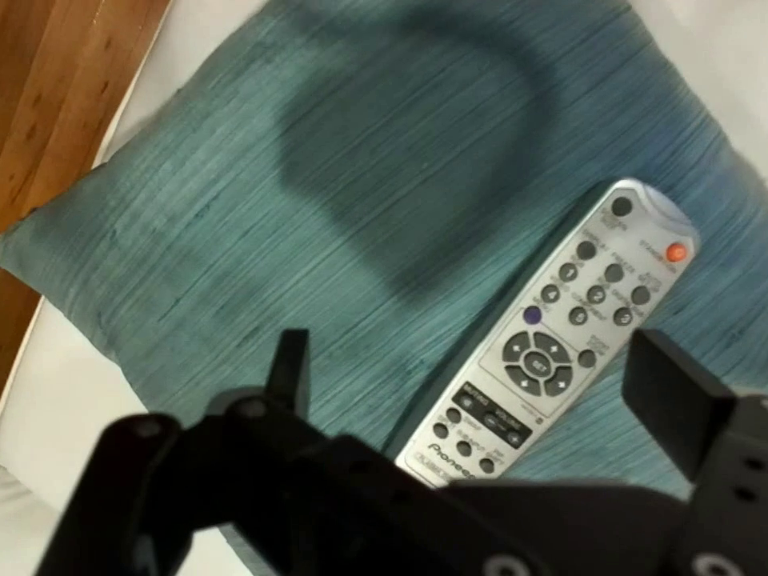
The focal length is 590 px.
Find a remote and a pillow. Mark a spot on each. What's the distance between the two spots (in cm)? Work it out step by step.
Remote: at (611, 262), depth ≈ 22.8 cm
Pillow: at (338, 190), depth ≈ 24.3 cm
Offset across the image ≈ 11.1 cm
Depth offset = 24.3 − 22.8 = 1.5 cm
Distance = √(offset across the image² + depth offset²) = √(11.1² + 1.5²) = 11.2 cm
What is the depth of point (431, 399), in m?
0.238
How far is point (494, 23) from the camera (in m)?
0.238
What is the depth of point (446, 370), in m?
0.244
